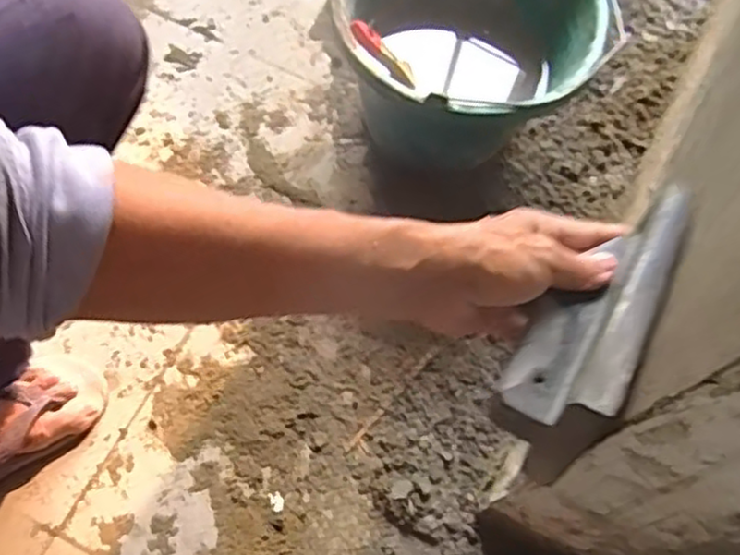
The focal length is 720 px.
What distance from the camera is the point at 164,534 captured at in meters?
0.663

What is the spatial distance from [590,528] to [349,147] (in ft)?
1.713

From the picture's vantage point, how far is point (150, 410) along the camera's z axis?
2.335 feet

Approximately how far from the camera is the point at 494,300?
1.359 feet

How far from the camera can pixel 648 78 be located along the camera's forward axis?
0.926 metres

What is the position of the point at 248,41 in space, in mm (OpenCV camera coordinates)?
(-161, -306, 937)

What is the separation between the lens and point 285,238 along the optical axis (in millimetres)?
357

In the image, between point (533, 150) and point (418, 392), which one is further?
point (533, 150)

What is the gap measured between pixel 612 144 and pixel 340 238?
0.616 m

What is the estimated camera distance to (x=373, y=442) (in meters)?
0.720

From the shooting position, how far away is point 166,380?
0.727m

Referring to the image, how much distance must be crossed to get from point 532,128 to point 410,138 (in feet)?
0.470

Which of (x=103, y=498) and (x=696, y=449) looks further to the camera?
(x=103, y=498)

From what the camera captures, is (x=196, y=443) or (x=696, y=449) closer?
(x=696, y=449)

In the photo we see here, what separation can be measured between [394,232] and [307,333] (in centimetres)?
39.4

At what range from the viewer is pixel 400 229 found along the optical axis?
1.286ft

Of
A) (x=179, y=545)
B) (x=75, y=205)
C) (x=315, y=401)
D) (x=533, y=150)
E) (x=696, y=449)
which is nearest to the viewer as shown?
(x=75, y=205)

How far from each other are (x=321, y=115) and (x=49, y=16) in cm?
49.4

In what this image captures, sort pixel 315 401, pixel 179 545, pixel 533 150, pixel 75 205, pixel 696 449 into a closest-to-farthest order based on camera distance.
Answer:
pixel 75 205, pixel 696 449, pixel 179 545, pixel 315 401, pixel 533 150

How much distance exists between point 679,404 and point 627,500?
0.145m

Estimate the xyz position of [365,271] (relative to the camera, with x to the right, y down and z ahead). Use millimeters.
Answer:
(-4, -2, 381)

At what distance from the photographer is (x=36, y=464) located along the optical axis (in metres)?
0.671

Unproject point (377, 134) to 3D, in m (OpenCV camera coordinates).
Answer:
(0.005, -0.171, 0.882)
